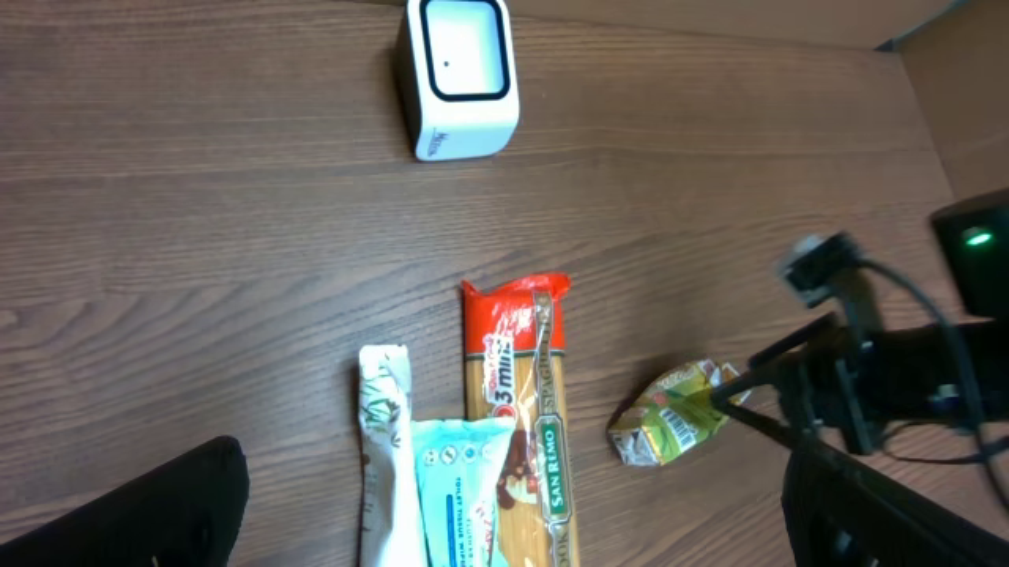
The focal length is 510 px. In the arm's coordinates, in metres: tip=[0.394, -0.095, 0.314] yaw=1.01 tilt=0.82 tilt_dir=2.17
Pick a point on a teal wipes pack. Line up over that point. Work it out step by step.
Teal wipes pack: at (461, 448)
Spot straight below the gripper: (335, 437)
Error right in the image ≈ 0.086 m
Error up in the image ≈ -0.006 m
Image right, in the arm's axes = (cos(yaw), sin(yaw)) = (cos(1.01), sin(1.01)) = (0.532, 0.847)
Image up, in the arm's axes = (-sin(yaw), cos(yaw)) = (-0.847, 0.532)
Move = error right · image right + error up · image up = 0.086 · (0.532, 0.847) + (-0.006) · (-0.847, 0.532) = (0.051, 0.070) m
New position = tip + move = (0.394, -0.095) + (0.051, 0.070) = (0.445, -0.025) m
Length of the move = √(0.051² + 0.070²) = 0.087 m
Already lined up (within 0.02 m)? 0.087 ≥ 0.02, so no
